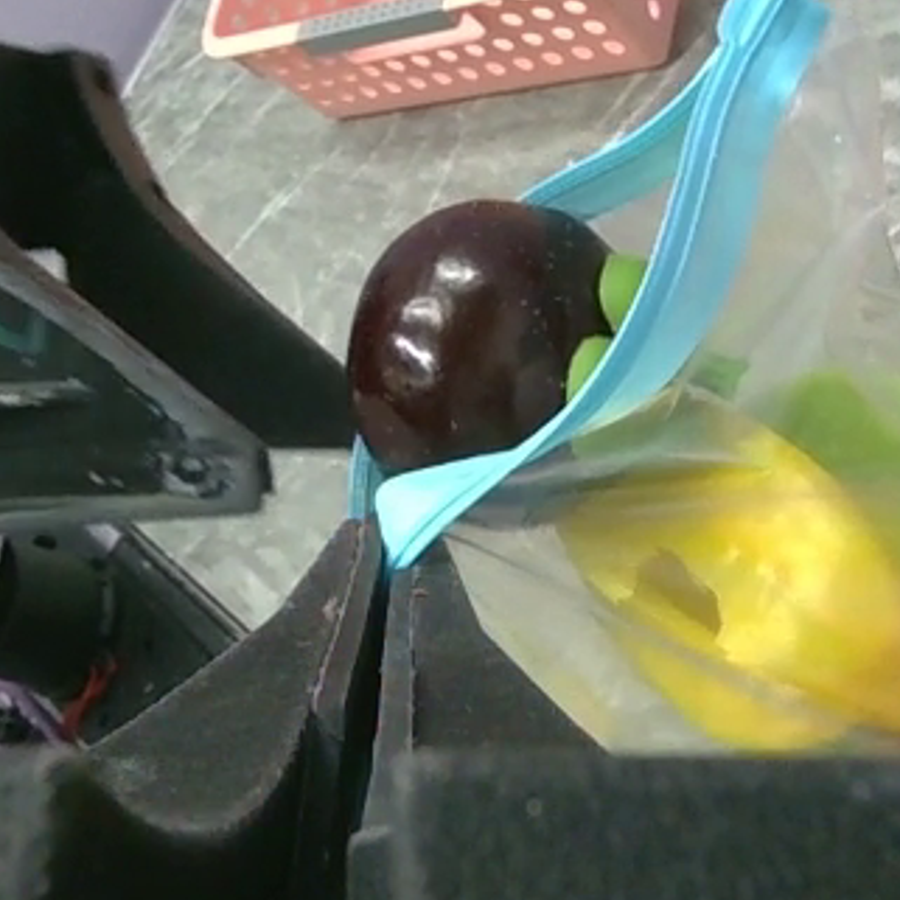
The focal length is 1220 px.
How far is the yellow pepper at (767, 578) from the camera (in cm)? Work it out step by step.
Real size ≈ 4.8 cm
Edge pixels: (677, 708), (836, 480)
Apparent size = sqrt((836 - 677)^2 + (708 - 480)^2) = 278 px
Distance = focal length * real size / apparent size = 1220 * 4.8 / 278 = 21.1 cm
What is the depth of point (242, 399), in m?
0.291
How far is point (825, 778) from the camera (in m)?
0.032
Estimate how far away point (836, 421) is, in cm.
22.1
